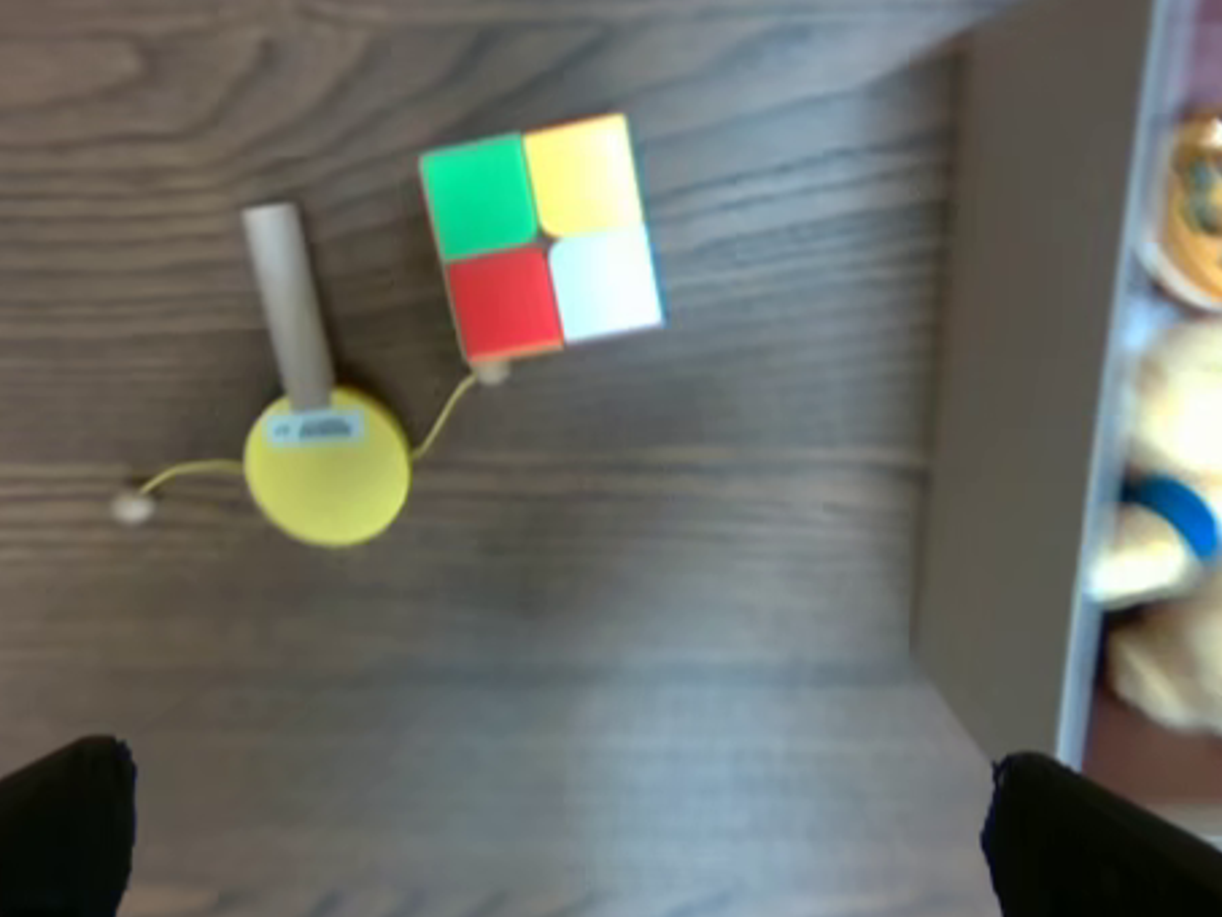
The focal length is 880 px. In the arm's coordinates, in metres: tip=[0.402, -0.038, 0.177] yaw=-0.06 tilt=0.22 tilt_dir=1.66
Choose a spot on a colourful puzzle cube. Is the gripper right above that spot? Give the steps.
Colourful puzzle cube: pixel (530, 190)
Spot straight below the gripper: (583, 445)
Offset right in the picture ≈ -0.012 m
Offset up in the picture ≈ 0.071 m
Picture right, in the arm's axes = (cos(yaw), sin(yaw)) = (cos(-0.06), sin(-0.06)) = (0.998, -0.060)
Picture up, in the arm's axes = (-sin(yaw), cos(yaw)) = (0.060, 0.998)
Move = offset right * picture right + offset up * picture up = -0.012 * (0.998, -0.060) + 0.071 * (0.060, 0.998) = (-0.008, 0.072) m
Target = tip + move = (0.402, -0.038) + (-0.008, 0.072) = (0.394, 0.034) m
Distance to move = sqrt((-0.008)^2 + 0.072^2) = 0.072 m
Lined up (within 0.02 m)? 0.072 >= 0.02, so no
